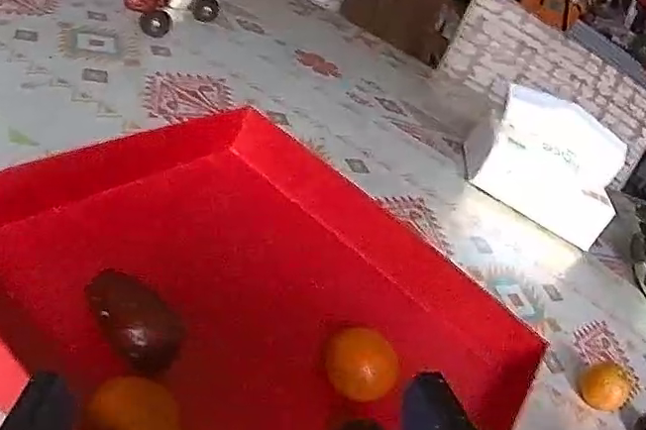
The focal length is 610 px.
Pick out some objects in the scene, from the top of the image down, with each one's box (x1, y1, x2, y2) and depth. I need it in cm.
white tissue box: [464, 86, 625, 251]; 48.0 cm
dark brown fruit: [86, 269, 185, 376]; 22.5 cm
orange fruit: [324, 327, 400, 402]; 25.1 cm
orange fruit: [578, 361, 634, 412]; 31.6 cm

